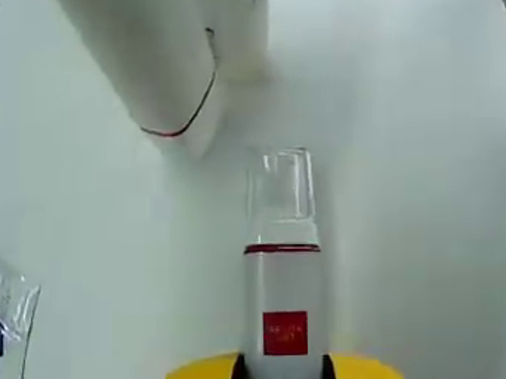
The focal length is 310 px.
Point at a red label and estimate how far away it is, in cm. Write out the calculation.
Location: (284, 333)
Opposite edges: (264, 333), (307, 333)
Span in pixels = 307 − 264 = 43 px
Real span ≈ 1.4 cm
Depth = focal length × real span ÷ span in pixels = 310 × 1.4 ÷ 43 = 10.1 cm
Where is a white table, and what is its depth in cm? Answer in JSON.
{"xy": [24, 154], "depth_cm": 15.5}
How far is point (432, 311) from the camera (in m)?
0.129
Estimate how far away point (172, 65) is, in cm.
9.1
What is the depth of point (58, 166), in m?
0.152
